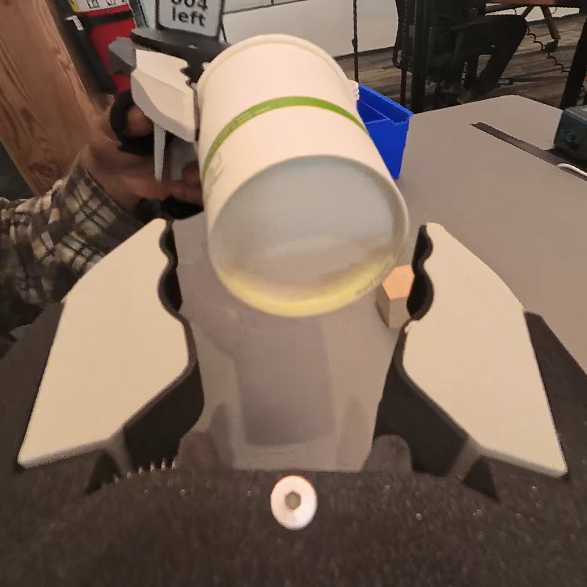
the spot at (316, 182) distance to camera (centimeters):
10
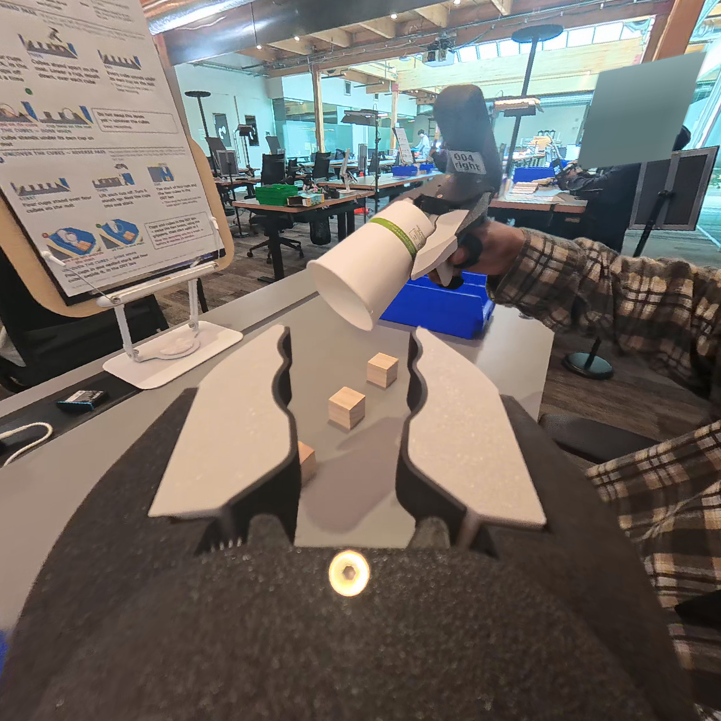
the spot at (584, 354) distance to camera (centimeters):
193
